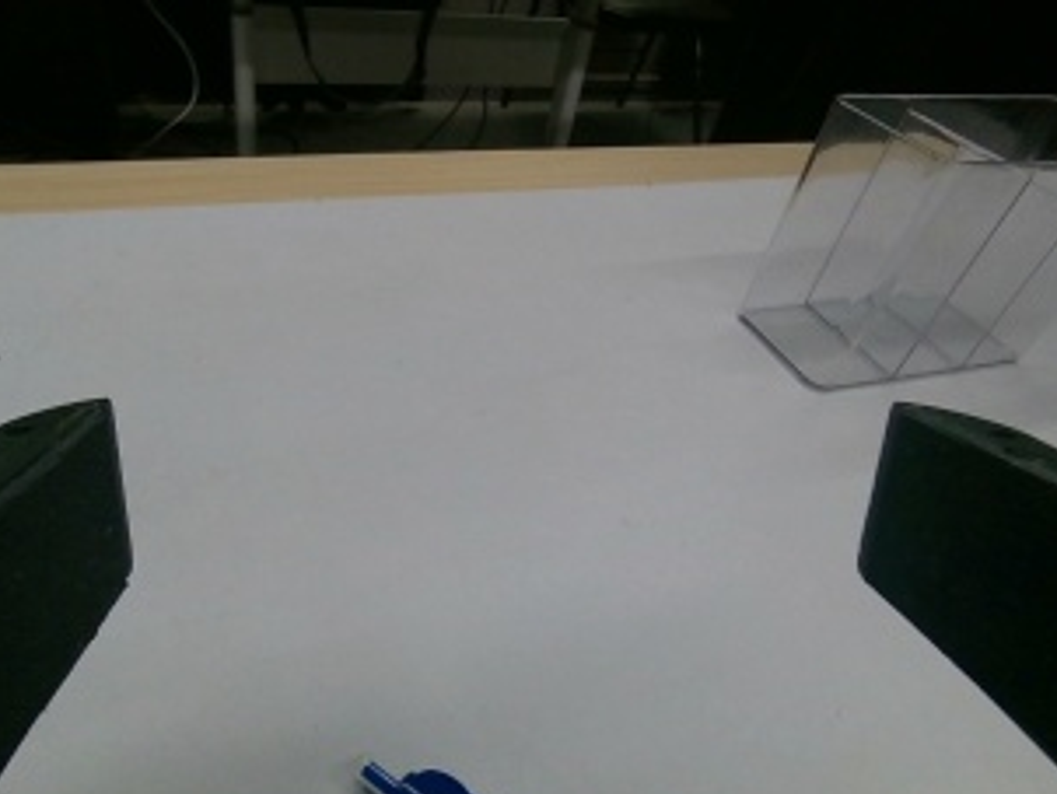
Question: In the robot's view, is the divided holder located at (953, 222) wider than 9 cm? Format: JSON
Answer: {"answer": true}

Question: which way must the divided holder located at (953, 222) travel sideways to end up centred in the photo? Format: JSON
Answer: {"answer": "left"}

